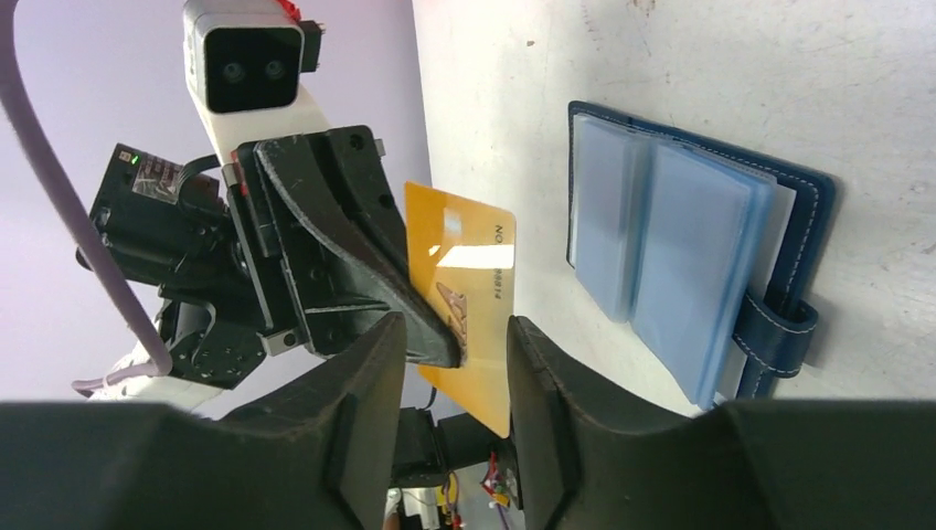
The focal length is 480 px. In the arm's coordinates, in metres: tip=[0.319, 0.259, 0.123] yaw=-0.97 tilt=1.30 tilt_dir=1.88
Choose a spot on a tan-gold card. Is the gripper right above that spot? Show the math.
Tan-gold card: pixel (459, 231)
Going straight down, the gripper lands at: (717, 272)
Gap right in the image: about -0.022 m
Gap up in the image: about 0.019 m
Image right, in the arm's axes = (cos(yaw), sin(yaw)) = (cos(-0.97), sin(-0.97)) = (0.565, -0.825)
Image up, in the arm's axes = (-sin(yaw), cos(yaw)) = (0.825, 0.565)
Move = gap right * image right + gap up * image up = -0.022 * (0.565, -0.825) + 0.019 * (0.825, 0.565) = (0.003, 0.029) m
New position = tip + move = (0.319, 0.259) + (0.003, 0.029) = (0.322, 0.288) m
Distance to move = sqrt(0.003^2 + 0.029^2) = 0.029 m
Lined up (within 0.02 m)? 0.029 >= 0.02, so no
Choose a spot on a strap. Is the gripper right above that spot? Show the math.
Strap: pixel (772, 337)
Going straight down, the gripper lands at: (717, 272)
Gap right in the image: about 0.028 m
Gap up in the image: about -0.007 m
Image right, in the arm's axes = (cos(yaw), sin(yaw)) = (cos(-0.97), sin(-0.97)) = (0.565, -0.825)
Image up, in the arm's axes = (-sin(yaw), cos(yaw)) = (0.825, 0.565)
Move = gap right * image right + gap up * image up = 0.028 * (0.565, -0.825) + (-0.007) * (0.825, 0.565) = (0.010, -0.027) m
New position = tip + move = (0.319, 0.259) + (0.010, -0.027) = (0.329, 0.232) m
Distance to move = sqrt(0.010^2 + (-0.027)^2) = 0.029 m
Lined up (within 0.02 m)? 0.029 >= 0.02, so no
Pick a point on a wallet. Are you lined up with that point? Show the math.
Wallet: pixel (700, 214)
Going straight down, the gripper lands at: (717, 272)
Gap right in the image: about -0.018 m
Gap up in the image: about 0.014 m
Image right, in the arm's axes = (cos(yaw), sin(yaw)) = (cos(-0.97), sin(-0.97)) = (0.565, -0.825)
Image up, in the arm's axes = (-sin(yaw), cos(yaw)) = (0.825, 0.565)
Move = gap right * image right + gap up * image up = -0.018 * (0.565, -0.825) + 0.014 * (0.825, 0.565) = (0.001, 0.023) m
New position = tip + move = (0.319, 0.259) + (0.001, 0.023) = (0.320, 0.282) m
Distance to move = sqrt(0.001^2 + 0.023^2) = 0.023 m
Lined up (within 0.02 m)? 0.023 >= 0.02, so no
